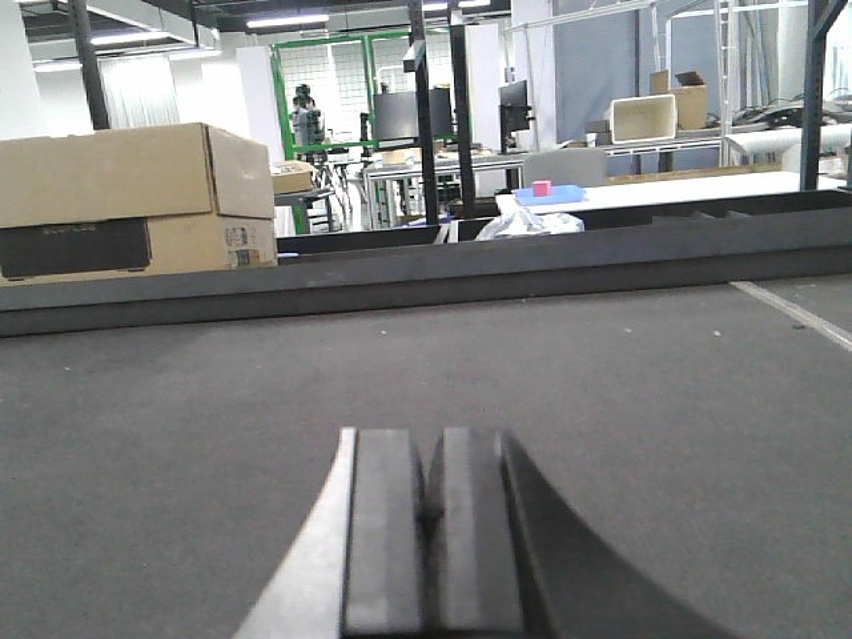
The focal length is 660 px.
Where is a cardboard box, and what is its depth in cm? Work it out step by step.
Location: (155, 200)
Edge pixels: (128, 130), (139, 274)
Size in pixels = sqrt((139 - 128)^2 + (274 - 130)^2) = 144 px
True size: about 20.9 cm
Depth = focal length * true size / size in pixels = 660 * 20.9 / 144 = 95.8 cm
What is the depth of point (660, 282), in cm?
90.3
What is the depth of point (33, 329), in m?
0.997
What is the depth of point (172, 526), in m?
0.469
